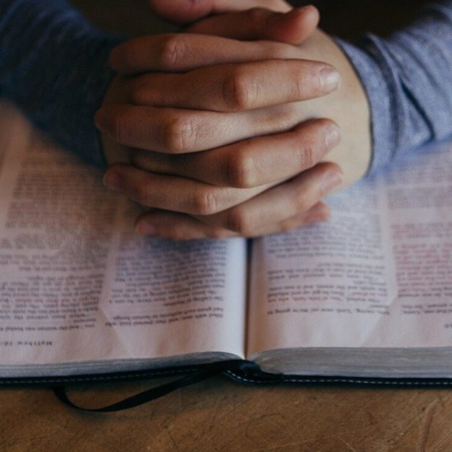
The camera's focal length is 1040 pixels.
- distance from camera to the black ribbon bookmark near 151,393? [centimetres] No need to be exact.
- I'd estimate 42 centimetres.
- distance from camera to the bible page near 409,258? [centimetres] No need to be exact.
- I'd estimate 46 centimetres.
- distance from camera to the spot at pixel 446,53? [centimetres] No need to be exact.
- I'd estimate 50 centimetres.
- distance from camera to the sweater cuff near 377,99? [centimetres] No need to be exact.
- I'd estimate 48 centimetres.
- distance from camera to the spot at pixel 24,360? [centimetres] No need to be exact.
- I'd estimate 43 centimetres.
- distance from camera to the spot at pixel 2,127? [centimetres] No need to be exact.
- I'd estimate 52 centimetres.
